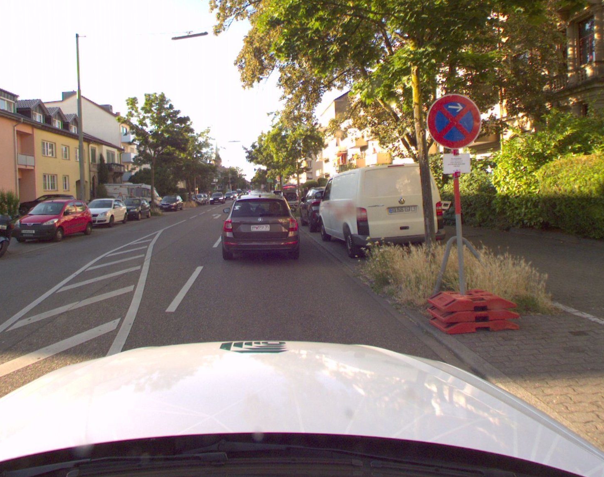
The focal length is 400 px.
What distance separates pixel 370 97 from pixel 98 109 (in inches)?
2147

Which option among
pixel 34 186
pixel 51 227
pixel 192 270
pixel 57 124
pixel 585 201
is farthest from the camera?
pixel 57 124

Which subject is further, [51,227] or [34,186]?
[34,186]

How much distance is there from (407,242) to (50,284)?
601 cm

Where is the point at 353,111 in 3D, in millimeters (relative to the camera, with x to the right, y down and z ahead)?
(2457, -6233, 19791)

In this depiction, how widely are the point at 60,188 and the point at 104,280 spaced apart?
34988mm

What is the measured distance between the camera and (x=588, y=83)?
52.8 feet

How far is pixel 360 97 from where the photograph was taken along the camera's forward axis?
7.95m

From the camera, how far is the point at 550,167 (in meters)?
9.66

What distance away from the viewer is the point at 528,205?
418 inches

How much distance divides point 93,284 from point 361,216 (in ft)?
16.8

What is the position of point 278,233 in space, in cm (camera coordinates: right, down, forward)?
(-54, -11, 826)

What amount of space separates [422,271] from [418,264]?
9cm

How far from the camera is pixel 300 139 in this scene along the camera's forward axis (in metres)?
25.0

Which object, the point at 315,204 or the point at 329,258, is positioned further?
the point at 315,204

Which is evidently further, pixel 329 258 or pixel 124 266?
pixel 329 258

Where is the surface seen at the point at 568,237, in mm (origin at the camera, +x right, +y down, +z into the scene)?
(5743, -104, 9792)

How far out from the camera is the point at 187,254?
9.71 meters

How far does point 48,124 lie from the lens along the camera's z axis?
34248 mm

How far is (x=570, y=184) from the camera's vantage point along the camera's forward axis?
899 cm

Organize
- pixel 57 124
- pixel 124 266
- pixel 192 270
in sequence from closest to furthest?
pixel 192 270, pixel 124 266, pixel 57 124

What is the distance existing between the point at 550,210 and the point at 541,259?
98.0 inches

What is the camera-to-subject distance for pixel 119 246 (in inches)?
456
